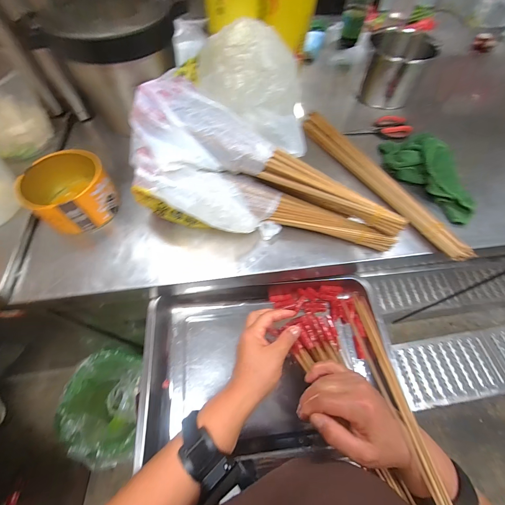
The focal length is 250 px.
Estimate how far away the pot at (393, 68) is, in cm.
57.6
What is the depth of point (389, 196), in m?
0.449
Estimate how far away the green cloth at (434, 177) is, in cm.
44.4
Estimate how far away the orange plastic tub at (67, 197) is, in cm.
39.9
